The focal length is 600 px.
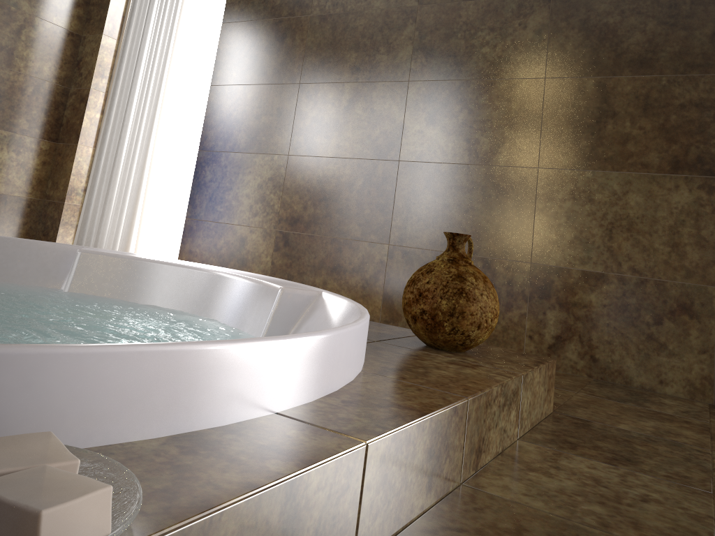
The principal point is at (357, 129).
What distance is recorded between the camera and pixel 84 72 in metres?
3.81

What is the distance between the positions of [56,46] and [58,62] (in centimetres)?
10

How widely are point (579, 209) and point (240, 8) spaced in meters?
2.04

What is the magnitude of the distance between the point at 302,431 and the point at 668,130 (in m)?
1.88

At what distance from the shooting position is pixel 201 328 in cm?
153

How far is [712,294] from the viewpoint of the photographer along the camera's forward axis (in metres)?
1.93

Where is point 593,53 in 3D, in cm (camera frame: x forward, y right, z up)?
(229, 90, 29)

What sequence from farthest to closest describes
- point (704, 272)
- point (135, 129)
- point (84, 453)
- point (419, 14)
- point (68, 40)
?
point (68, 40), point (135, 129), point (419, 14), point (704, 272), point (84, 453)

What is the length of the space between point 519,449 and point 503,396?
121 millimetres

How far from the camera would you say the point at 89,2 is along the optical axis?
3955 mm

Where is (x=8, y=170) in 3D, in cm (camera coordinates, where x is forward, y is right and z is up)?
(352, -203, -24)

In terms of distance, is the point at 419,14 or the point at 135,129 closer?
the point at 419,14

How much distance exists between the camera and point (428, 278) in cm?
139

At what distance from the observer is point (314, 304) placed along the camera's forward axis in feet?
4.94

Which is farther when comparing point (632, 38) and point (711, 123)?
point (632, 38)

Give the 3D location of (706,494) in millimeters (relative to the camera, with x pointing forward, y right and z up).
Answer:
(1017, 589, -616)

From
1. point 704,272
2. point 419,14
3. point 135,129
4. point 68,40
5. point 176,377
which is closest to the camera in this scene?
point 176,377

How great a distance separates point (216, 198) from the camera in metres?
3.04

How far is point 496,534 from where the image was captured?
2.48ft

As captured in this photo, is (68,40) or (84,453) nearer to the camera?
(84,453)

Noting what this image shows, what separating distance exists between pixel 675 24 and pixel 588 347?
46.8 inches

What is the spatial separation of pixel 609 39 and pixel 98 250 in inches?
77.3

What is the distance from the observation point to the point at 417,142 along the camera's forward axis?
2.57 metres
